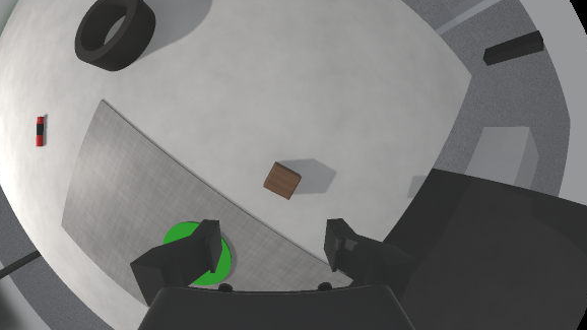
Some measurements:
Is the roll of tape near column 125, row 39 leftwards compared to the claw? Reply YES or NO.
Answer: YES
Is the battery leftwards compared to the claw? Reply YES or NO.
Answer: YES
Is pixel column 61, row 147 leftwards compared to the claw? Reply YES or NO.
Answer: YES
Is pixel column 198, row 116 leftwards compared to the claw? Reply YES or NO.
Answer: YES
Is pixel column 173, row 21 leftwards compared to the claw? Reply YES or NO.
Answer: YES
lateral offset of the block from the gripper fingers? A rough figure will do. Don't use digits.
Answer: right by ten millimetres
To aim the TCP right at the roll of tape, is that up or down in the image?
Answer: up
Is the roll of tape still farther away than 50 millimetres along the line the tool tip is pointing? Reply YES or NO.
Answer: YES
